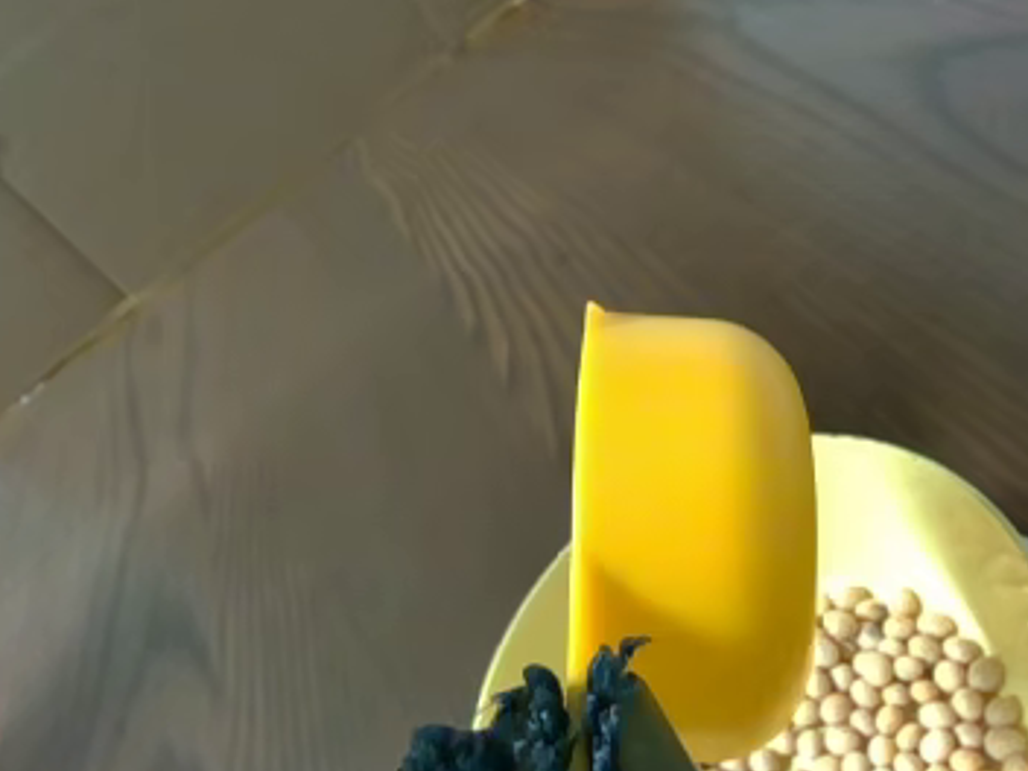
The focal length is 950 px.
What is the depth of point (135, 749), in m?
0.421
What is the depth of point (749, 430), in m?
0.113
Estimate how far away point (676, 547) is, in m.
0.107
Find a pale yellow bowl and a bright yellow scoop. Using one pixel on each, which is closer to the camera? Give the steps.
Pale yellow bowl: pixel (912, 530), depth ≈ 20.0 cm
Bright yellow scoop: pixel (690, 477), depth ≈ 10.9 cm
Compare the depths: 10.9 < 20.0
Closer: bright yellow scoop
